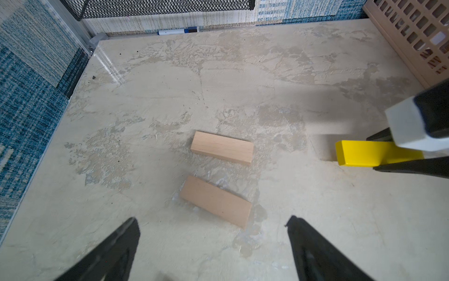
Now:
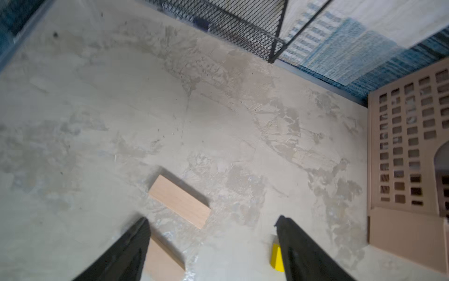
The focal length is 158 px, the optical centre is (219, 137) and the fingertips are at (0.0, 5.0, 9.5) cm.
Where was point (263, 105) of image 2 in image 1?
[265, 55]
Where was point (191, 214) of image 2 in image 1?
[235, 151]
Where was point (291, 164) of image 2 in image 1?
[316, 86]
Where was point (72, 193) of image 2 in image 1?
[130, 173]
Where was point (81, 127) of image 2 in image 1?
[125, 125]
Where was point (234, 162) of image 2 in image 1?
[259, 104]
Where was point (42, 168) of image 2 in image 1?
[103, 162]
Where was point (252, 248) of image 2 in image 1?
[313, 168]
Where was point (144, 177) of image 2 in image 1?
[184, 142]
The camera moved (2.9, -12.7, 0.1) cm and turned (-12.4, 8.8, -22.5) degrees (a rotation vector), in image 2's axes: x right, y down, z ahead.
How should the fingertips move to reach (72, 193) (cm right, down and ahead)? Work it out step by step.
In image 1: (130, 173)
Lens distortion: small
With the camera's turn undone = (130, 173) rotated by (12.4, -8.8, 22.5) degrees = (94, 95)
Disparity in y = 95 - 193 = -98 px
Pixels from centre = 95 - 137 = -42 px
Depth = (focal length * move down - pixels from centre * move ahead) / disparity = (158 * (-12.7) - (-42) * 0.1) / (-98) = (-2006.6 - (-4.2)) / (-98) = -2002.4 / (-98) = 20.4 cm
Right of the camera: about -19.0 cm
Down from the camera: about 6.9 cm
Offset = (right, down, depth) - fingertips = (-19.0, 6.9, 20.4) - (0.0, 5.0, 9.5) = (-19.0, 1.9, 10.9) cm
Between the fingers? no
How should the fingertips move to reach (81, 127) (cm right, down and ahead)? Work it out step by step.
In image 1: (125, 125)
Lens distortion: small
With the camera's turn undone = (125, 125) rotated by (12.4, -8.8, 22.5) degrees = (102, 39)
Disparity in y = 39 - 127 = -88 px
Pixels from centre = 39 - 137 = -98 px
Depth = (focal length * move down - pixels from centre * move ahead) / disparity = (158 * (-12.7) - (-98) * 0.1) / (-88) = (-2006.6 - (-9.8)) / (-88) = -1996.8 / (-88) = 22.7 cm
Right of the camera: about -19.9 cm
Down from the camera: about -1.3 cm
Offset = (right, down, depth) - fingertips = (-19.9, -1.3, 22.7) - (0.0, 5.0, 9.5) = (-19.9, -6.3, 13.2) cm
Between the fingers? no
